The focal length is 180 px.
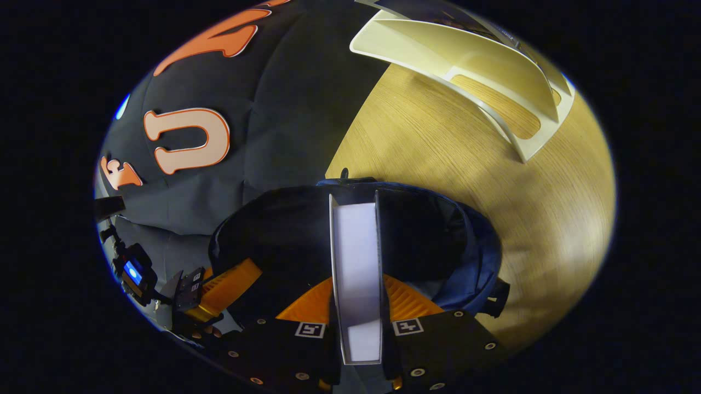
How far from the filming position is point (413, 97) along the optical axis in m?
0.292

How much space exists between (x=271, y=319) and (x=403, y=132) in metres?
0.379

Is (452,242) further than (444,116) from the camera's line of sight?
No

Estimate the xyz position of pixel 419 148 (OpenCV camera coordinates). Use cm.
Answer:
(12.3, -11.1, 29.3)

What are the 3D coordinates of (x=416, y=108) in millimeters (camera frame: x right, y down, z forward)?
(128, -210, 290)

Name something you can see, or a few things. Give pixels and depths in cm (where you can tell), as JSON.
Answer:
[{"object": "book", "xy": [356, 262], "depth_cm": 11.1}, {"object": "open schoolbag", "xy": [471, 246]}]

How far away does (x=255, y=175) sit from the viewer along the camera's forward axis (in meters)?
0.579

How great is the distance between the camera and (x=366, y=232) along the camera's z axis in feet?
0.381

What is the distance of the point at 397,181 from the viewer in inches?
13.68

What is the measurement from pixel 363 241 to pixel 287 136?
0.492 metres

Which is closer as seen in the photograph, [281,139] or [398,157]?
[398,157]

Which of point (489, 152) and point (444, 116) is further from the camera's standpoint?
point (444, 116)

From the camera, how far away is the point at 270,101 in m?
0.344

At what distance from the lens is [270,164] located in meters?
0.566

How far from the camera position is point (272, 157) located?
539 mm

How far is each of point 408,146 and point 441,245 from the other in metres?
0.226

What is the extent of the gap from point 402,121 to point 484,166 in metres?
0.214

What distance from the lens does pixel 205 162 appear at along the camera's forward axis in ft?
1.380
